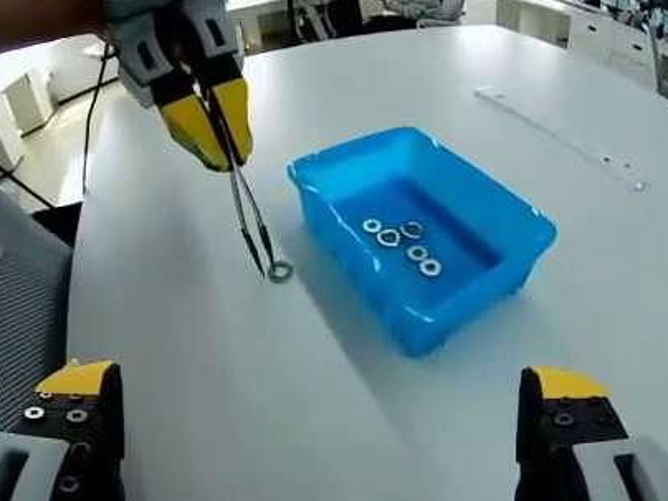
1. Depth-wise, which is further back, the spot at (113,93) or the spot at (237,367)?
The spot at (113,93).
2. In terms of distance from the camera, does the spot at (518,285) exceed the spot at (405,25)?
No.
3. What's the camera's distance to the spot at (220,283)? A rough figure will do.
10 in.
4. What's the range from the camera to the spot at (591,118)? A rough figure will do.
16 in.
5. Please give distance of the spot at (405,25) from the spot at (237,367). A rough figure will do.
92 in.
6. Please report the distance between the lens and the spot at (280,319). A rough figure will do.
9 in.
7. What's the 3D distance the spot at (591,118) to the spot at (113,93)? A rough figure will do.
158 in.
